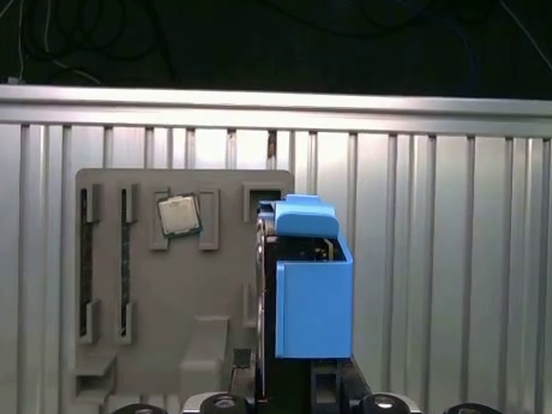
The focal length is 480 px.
I want to know how far the surface at <306, 118> is from the surface at <132, 275>.
22.7 cm.
Depth reading at the surface at <419, 365>?
48.4 cm.
Is it the surface at <306, 118> or the surface at <82, 73> that's closer to the camera?
The surface at <306, 118>.
Find the depth of the surface at <30, 395>.
46.4 cm.
